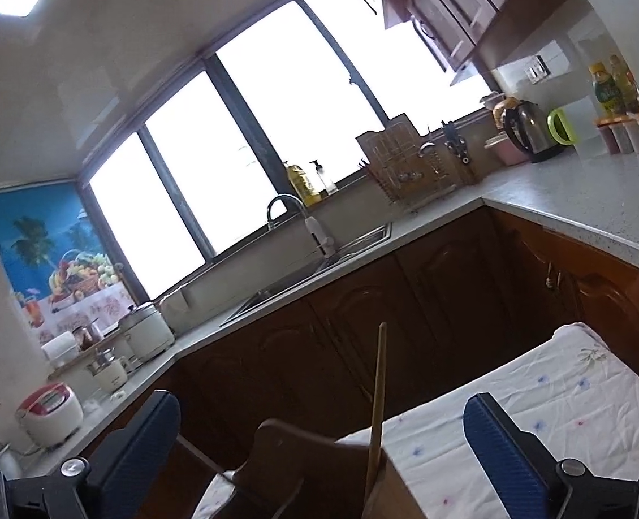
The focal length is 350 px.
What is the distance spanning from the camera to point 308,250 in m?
1.796

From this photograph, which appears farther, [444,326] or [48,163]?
[48,163]

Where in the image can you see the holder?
(340, 517)

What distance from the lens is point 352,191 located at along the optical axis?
1684 millimetres

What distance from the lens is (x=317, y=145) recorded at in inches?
72.68

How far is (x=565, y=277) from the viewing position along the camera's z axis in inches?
23.00

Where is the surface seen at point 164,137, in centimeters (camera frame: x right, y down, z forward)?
(-100.8, -82.0, 203.3)

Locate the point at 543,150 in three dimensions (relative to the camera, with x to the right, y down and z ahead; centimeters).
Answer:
(80.4, -41.5, 103.2)

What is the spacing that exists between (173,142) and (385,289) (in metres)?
1.674

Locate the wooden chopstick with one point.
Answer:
[377, 403]

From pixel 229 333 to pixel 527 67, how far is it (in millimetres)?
1719

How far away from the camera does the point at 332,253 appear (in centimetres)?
164.2

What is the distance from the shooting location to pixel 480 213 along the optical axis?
1.062 meters

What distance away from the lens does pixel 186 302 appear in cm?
201.8

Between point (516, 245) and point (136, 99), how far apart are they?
2.268m

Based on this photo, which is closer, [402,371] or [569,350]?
[569,350]

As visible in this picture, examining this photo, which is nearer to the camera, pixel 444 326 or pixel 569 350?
pixel 569 350

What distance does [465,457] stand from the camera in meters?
0.301

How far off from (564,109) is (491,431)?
992 millimetres
